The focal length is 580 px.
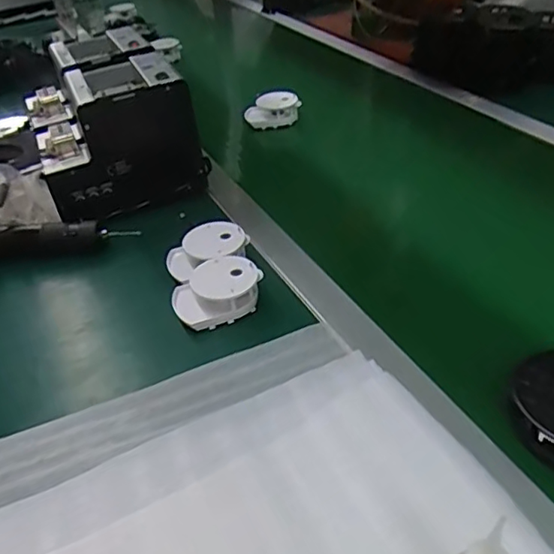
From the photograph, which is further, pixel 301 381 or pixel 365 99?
pixel 365 99

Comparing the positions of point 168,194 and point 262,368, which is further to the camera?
point 168,194

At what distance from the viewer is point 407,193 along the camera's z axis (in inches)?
58.85

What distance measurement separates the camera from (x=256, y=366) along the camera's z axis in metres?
0.50

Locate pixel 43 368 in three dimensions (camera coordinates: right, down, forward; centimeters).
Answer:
(-21.0, 8.2, 52.2)

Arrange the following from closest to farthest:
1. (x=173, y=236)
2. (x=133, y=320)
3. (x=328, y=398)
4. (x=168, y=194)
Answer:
(x=328, y=398) < (x=133, y=320) < (x=173, y=236) < (x=168, y=194)

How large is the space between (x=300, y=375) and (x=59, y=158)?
41.1 cm

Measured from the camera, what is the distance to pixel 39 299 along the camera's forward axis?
596 millimetres

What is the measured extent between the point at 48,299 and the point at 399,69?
83.1 cm

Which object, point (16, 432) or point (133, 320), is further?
point (133, 320)

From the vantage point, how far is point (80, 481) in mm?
415

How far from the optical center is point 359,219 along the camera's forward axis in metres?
1.54

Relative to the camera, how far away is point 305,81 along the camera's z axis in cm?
144.3

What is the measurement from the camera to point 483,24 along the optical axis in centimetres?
95.6

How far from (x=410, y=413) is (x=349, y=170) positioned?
1.08 metres

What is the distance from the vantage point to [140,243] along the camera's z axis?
0.64 metres

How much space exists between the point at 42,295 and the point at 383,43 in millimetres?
964

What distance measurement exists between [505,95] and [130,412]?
85.5 centimetres

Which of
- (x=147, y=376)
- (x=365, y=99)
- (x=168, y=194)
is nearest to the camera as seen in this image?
(x=147, y=376)

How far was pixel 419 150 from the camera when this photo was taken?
4.636 ft

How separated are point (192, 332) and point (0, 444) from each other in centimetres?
18.0

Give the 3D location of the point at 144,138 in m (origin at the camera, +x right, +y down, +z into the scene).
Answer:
(-0.154, -0.161, 0.679)

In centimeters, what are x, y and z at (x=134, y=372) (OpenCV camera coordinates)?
(-12.3, 8.3, 50.5)
